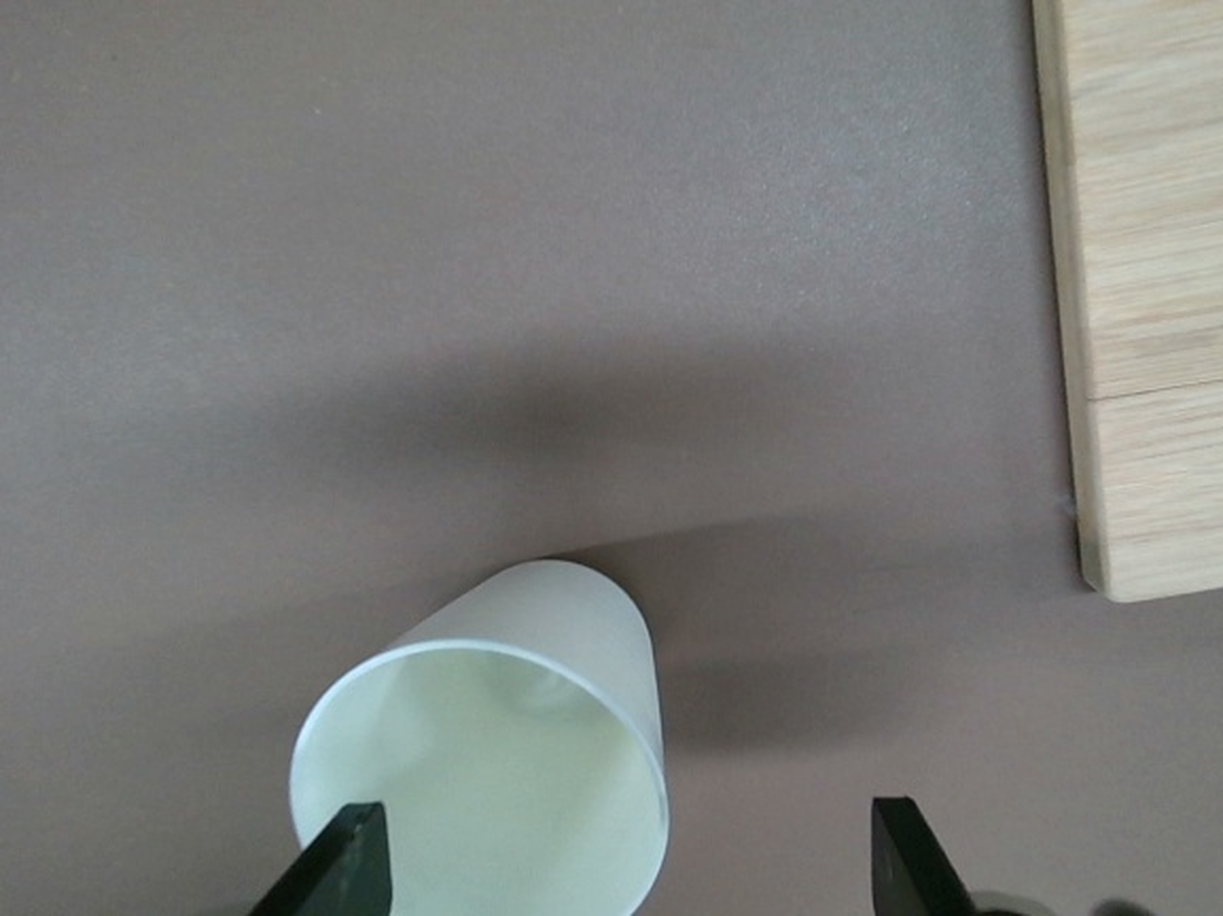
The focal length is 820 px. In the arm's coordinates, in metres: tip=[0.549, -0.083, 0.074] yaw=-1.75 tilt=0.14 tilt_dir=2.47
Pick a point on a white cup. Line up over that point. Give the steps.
White cup: at (501, 730)
Going straight down, the gripper lands at: (660, 652)
Error right in the picture ≈ -0.044 m
Error up in the picture ≈ -0.017 m
Picture right, in the arm's axes = (cos(yaw), sin(yaw)) = (cos(-1.75), sin(-1.75)) = (-0.178, -0.984)
Picture up, in the arm's axes = (-sin(yaw), cos(yaw)) = (0.984, -0.178)
Move = error right × picture right + error up × picture up = -0.044 × (-0.178, -0.984) + (-0.017) × (0.984, -0.178) = (-0.009, 0.046) m
Goal = tip + move = (0.549, -0.083) + (-0.009, 0.046) = (0.540, -0.037) m
Length of the move = √((-0.009)² + 0.046²) = 0.047 m
Lined up before moving (within 0.02 m)? 0.047 ≥ 0.02, so no
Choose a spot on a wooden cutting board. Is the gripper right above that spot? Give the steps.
Wooden cutting board: at (1198, 117)
Going straight down, the gripper lands at: (660, 652)
Error right in the picture ≈ 0.127 m
Error up in the picture ≈ 0.139 m
Picture right, in the arm's axes = (cos(yaw), sin(yaw)) = (cos(-1.75), sin(-1.75)) = (-0.178, -0.984)
Picture up, in the arm's axes = (-sin(yaw), cos(yaw)) = (0.984, -0.178)
Move = error right × picture right + error up × picture up = 0.127 × (-0.178, -0.984) + 0.139 × (0.984, -0.178) = (0.114, -0.150) m
Goal = tip + move = (0.549, -0.083) + (0.114, -0.150) = (0.663, -0.233) m
Length of the move = √(0.114² + (-0.150)²) = 0.188 m
Lined up (within 0.02 m)? 0.188 ≥ 0.02, so no
